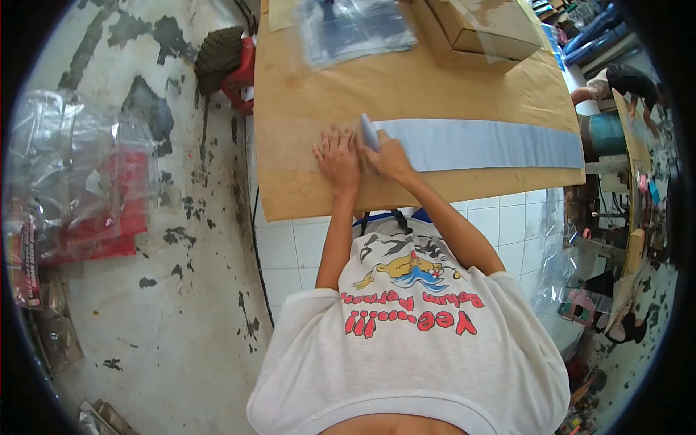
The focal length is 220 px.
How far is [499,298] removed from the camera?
227 millimetres

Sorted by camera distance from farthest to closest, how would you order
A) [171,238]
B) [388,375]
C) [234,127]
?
[234,127]
[171,238]
[388,375]

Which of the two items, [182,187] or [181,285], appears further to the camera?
[182,187]

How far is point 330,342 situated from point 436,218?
11.23 inches

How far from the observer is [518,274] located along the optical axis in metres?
1.326

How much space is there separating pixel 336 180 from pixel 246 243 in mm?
1069

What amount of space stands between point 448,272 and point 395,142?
26.4cm

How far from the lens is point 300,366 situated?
0.206 meters

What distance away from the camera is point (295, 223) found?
1.417m

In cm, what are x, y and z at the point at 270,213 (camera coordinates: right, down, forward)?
(-18.1, -0.1, 53.0)

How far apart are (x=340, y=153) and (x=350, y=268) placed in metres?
0.236

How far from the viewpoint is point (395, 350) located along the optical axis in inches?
6.99

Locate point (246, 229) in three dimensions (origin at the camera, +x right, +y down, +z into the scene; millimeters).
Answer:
(-625, 102, 1334)

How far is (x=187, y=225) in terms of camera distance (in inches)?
30.89

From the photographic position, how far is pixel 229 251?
1100mm

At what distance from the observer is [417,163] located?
1.606 feet

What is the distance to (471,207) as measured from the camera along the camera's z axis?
135.2 centimetres

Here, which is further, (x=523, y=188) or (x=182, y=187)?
(x=182, y=187)

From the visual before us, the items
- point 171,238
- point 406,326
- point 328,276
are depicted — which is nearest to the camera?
point 406,326

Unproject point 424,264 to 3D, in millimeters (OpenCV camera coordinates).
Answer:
(123, 76, 316)

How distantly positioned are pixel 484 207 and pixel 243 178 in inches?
63.78

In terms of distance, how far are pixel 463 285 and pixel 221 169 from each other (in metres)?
1.225

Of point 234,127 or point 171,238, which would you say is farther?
point 234,127
